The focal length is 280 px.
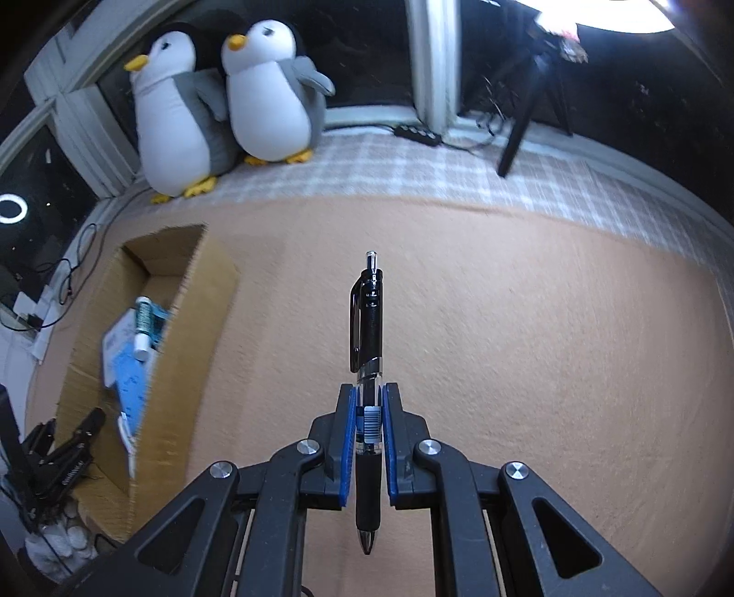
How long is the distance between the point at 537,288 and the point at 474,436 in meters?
0.130

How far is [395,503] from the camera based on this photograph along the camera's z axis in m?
0.064

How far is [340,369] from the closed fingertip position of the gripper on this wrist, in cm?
7.0

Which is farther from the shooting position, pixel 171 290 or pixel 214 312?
pixel 171 290

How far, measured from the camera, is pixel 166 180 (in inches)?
12.24

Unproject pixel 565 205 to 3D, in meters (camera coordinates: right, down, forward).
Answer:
(0.223, -0.128, 0.244)

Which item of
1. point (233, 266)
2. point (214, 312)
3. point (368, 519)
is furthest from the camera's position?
point (233, 266)

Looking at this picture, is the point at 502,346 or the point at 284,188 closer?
the point at 502,346

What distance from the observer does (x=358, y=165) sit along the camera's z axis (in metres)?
0.305

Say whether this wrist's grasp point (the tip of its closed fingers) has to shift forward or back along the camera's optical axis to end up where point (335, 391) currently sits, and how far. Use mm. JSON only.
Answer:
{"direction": "forward", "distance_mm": 60}

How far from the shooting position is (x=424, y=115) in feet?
1.040

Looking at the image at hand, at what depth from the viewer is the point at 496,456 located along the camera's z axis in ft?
0.510

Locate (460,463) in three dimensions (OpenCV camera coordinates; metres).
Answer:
(0.026, 0.040, 0.068)

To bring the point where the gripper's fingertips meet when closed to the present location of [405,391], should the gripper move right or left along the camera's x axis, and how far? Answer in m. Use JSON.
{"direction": "right", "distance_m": 0.023}

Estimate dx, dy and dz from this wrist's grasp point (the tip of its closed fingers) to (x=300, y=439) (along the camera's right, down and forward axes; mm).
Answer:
(-48, 46, 48)

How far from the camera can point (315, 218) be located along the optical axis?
0.268m

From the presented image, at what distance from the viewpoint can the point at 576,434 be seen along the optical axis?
0.491 ft

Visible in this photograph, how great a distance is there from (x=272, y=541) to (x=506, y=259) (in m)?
0.244

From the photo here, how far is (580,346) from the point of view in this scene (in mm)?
177

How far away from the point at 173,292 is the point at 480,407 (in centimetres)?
30.4

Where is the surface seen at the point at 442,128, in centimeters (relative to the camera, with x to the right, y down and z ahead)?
(10.1, -25.8, 31.3)

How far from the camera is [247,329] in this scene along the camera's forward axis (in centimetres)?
22.1

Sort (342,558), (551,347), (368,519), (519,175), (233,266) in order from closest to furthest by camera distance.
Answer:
(368,519)
(342,558)
(551,347)
(233,266)
(519,175)

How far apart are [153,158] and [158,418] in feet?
1.246

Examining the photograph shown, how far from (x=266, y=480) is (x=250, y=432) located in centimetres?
14.3

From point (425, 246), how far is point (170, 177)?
38.3 cm
